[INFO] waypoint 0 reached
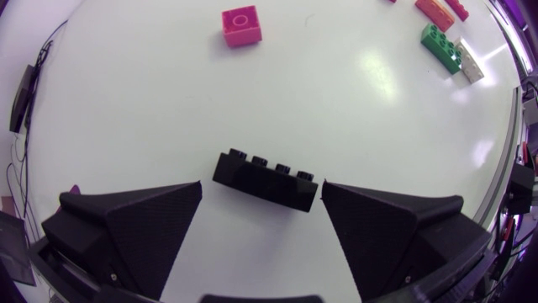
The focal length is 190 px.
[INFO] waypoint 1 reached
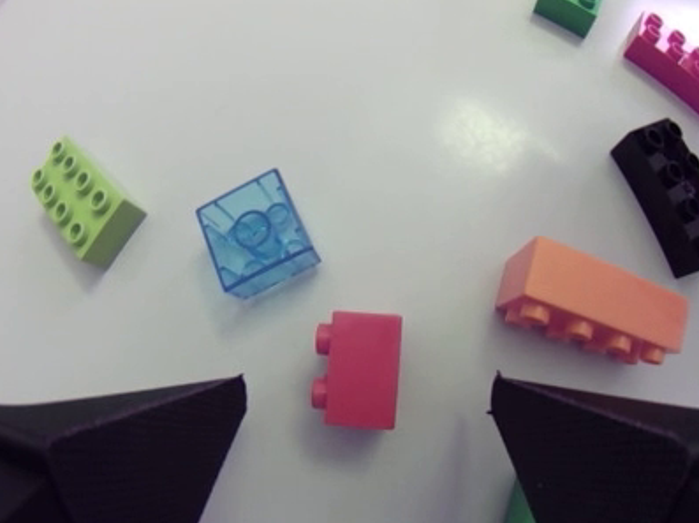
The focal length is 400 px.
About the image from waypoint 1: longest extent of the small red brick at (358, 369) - 3.1 cm
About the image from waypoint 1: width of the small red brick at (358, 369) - 1.9 cm
